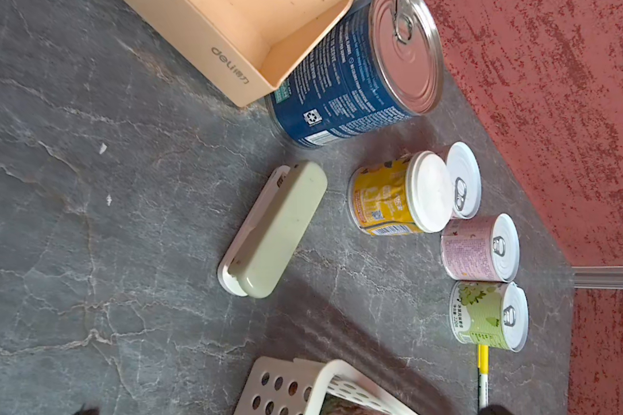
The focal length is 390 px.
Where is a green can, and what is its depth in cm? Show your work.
Pixel: (490, 314)
Edges: (449, 316), (527, 316)
Span in the image = 527 − 449 = 78 px
Actual span ≈ 9.3 cm
Distance from the camera = focal length × actual span ÷ span in the image = 390 × 9.3 ÷ 78 = 46.5 cm
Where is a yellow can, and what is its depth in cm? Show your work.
Pixel: (402, 194)
Edges: (350, 210), (451, 186)
Span in the image = √((451 − 350)² + (210 − 186)²) = 104 px
Actual span ≈ 9.2 cm
Distance from the camera = focal length × actual span ÷ span in the image = 390 × 9.2 ÷ 104 = 34.5 cm
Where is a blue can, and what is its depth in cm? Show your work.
Pixel: (367, 79)
Edges: (324, 38), (407, 118)
Span in the image = √((407 − 324)² + (118 − 38)²) = 115 px
Actual span ≈ 7.7 cm
Distance from the camera = focal length × actual span ÷ span in the image = 390 × 7.7 ÷ 115 = 26.1 cm
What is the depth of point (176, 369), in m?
0.249
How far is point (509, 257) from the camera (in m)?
0.463
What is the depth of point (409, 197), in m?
0.322
